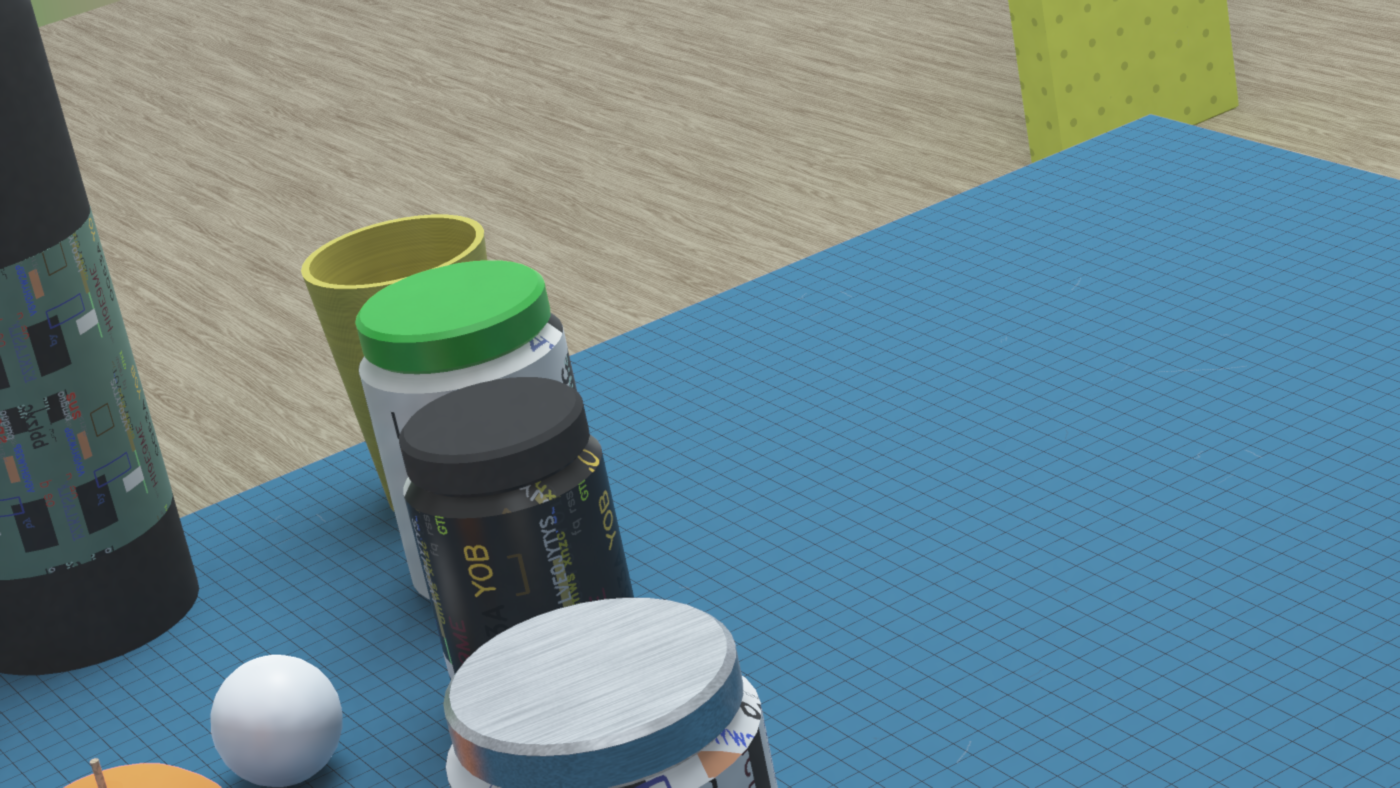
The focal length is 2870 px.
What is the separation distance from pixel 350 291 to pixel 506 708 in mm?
371

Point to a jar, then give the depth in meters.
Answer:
(509, 509), 0.897 meters

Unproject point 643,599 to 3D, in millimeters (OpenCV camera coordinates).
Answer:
(-15, 54, 758)

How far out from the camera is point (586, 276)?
3.798 metres

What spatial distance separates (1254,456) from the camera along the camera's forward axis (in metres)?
1.029

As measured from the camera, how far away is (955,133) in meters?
4.043

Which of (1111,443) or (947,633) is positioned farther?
(1111,443)

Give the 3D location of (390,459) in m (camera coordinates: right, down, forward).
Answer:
(-0.109, 0.023, 1.012)

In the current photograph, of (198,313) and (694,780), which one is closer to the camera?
(694,780)

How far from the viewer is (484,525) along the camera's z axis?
898mm

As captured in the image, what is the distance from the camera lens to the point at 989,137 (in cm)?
400.2

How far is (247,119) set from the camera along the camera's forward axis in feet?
15.562

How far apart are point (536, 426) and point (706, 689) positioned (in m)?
0.211

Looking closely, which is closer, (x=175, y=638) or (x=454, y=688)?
(x=454, y=688)

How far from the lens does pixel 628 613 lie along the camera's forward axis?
0.752 metres

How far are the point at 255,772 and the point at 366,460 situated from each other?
0.869 feet

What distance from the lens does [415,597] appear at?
3.443 feet

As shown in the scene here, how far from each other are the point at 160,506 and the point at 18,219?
12.8 centimetres
